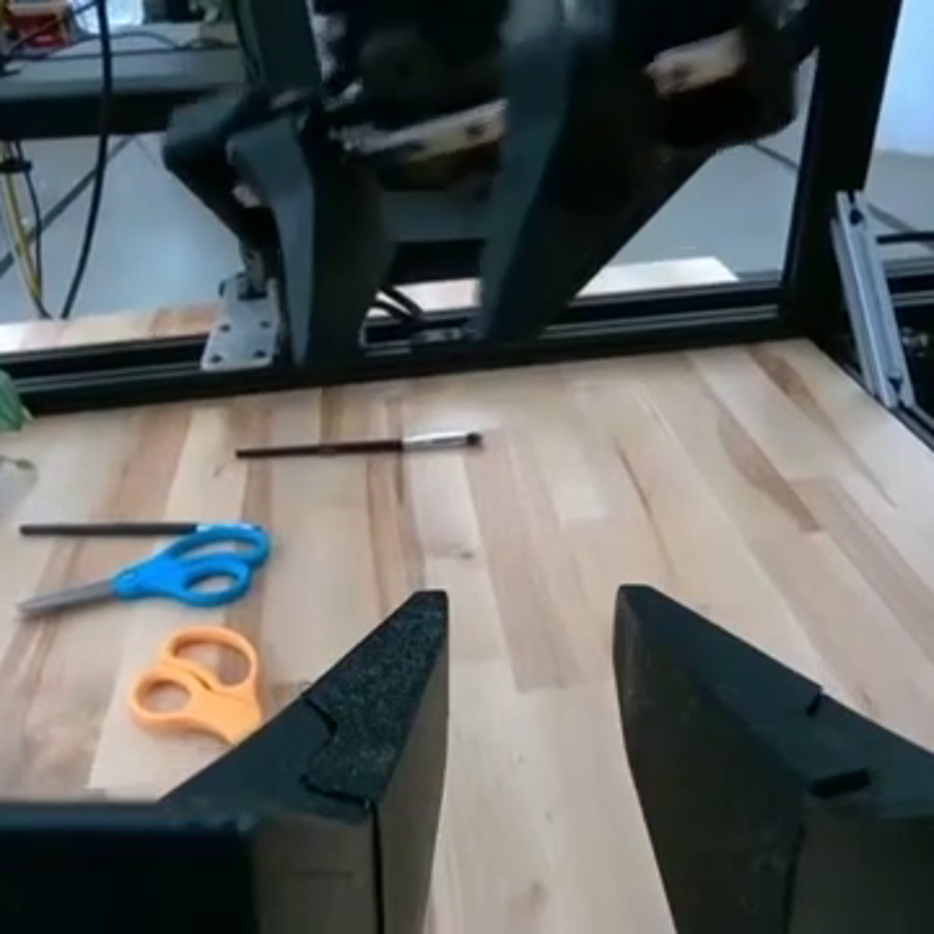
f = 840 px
Pulling the orange scissors at (219, 712) to centre it in the picture: is the leading edge its left or right side?
A) right
B) left
A
Is there more horizontal room between the orange scissors at (219, 712) and the left edge of the photo than between it and the right edge?
A) yes
B) no
B
